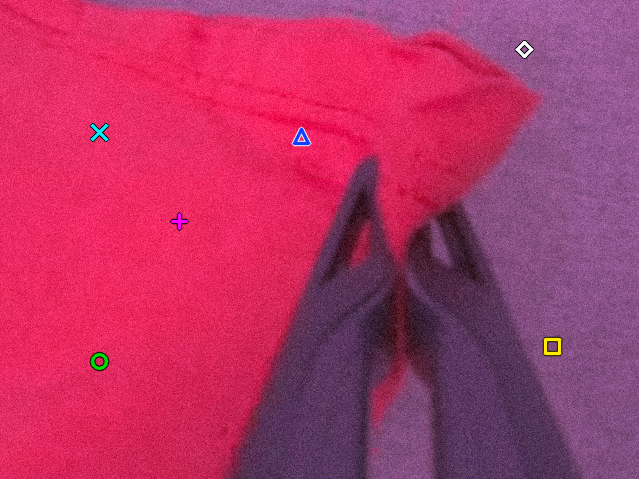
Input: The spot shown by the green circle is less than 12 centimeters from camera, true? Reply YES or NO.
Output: NO
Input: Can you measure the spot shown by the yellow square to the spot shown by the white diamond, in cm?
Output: 8.7 centimeters
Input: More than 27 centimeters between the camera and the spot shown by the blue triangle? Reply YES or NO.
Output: NO
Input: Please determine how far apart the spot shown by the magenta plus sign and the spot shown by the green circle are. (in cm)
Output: 4.1 centimeters
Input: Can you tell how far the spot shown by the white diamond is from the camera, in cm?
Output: 19.8 centimeters
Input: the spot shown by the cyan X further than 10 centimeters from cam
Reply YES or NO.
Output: YES
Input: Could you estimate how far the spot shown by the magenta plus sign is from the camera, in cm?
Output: 19.5 centimeters
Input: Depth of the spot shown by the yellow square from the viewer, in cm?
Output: 18.8 centimeters
